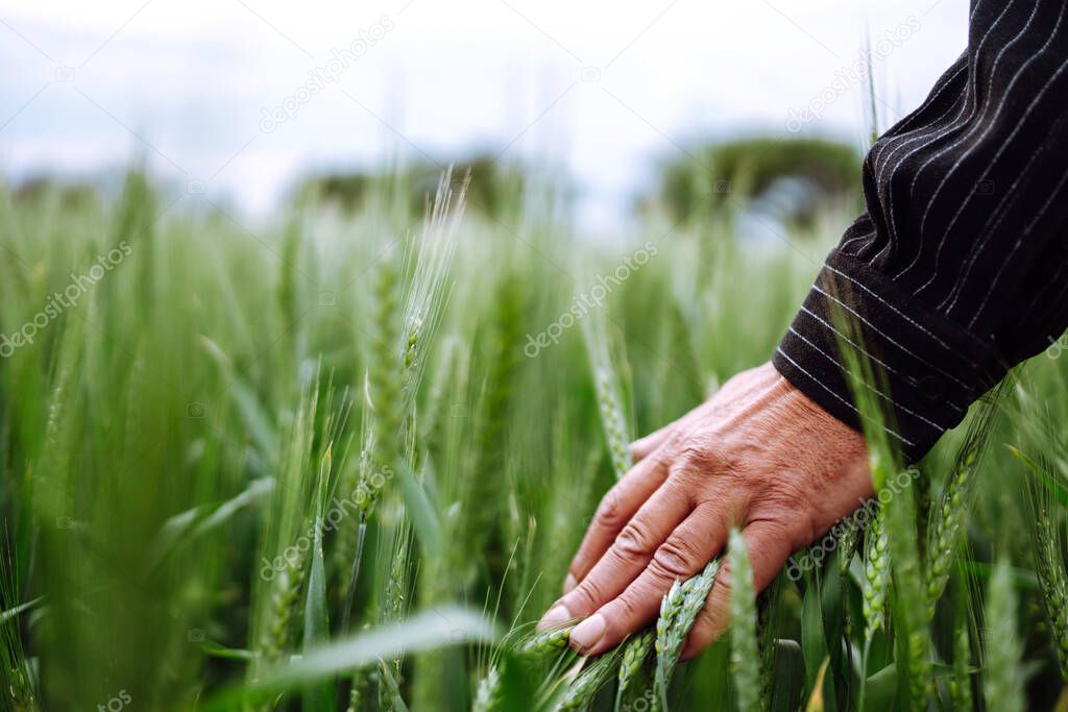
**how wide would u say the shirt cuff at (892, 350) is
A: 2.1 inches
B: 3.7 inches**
B

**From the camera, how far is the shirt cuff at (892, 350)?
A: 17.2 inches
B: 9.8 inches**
A

